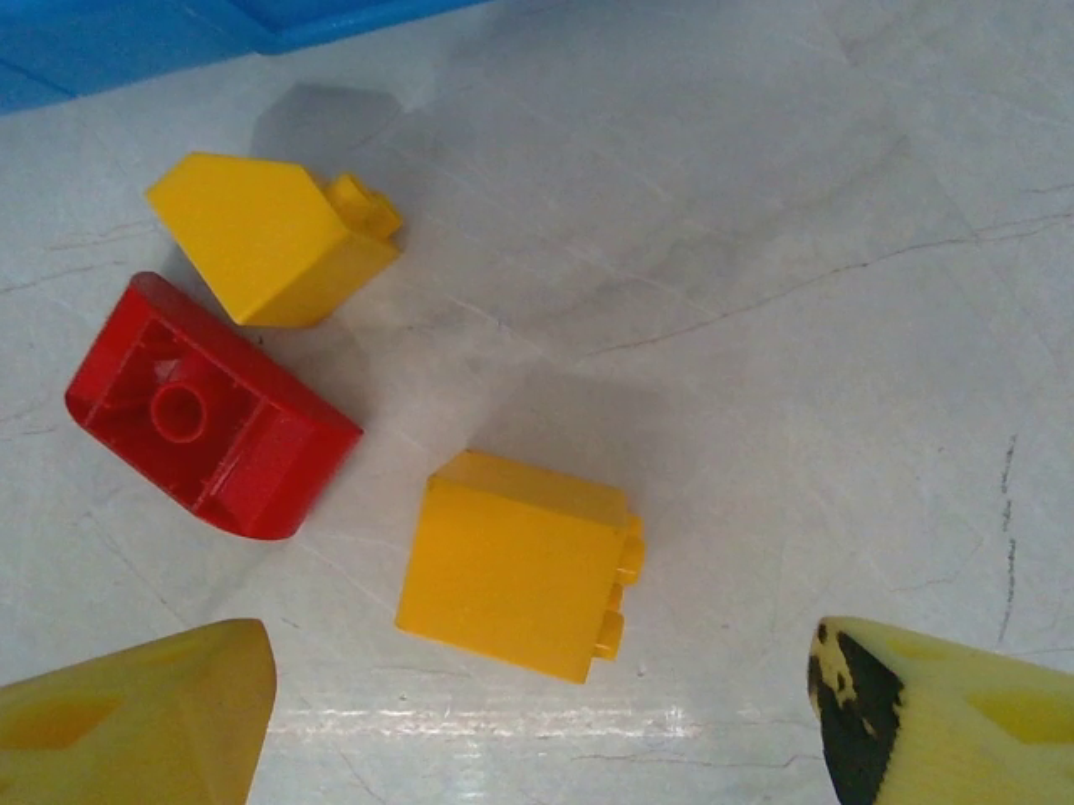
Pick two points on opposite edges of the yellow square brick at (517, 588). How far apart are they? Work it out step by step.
Real size: about 4.0 cm
Opposite edges: (498, 658), (549, 472)
Apparent size = sqrt((549 - 498)^2 + (658 - 472)^2) = 193 px
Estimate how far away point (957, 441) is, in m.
0.141
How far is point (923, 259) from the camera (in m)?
0.138
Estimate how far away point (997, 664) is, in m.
0.073
